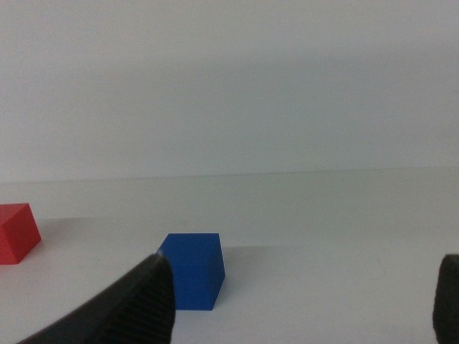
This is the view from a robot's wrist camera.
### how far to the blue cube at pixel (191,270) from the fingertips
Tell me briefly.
Right now, the blue cube at pixel (191,270) is 10.7 inches from the gripper tips.

